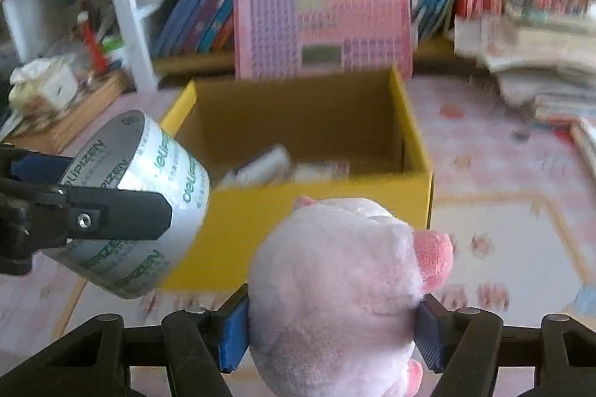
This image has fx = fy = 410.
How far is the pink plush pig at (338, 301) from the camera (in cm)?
12.4
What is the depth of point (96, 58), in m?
0.75
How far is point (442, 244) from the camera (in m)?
0.12
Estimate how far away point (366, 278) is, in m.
0.11
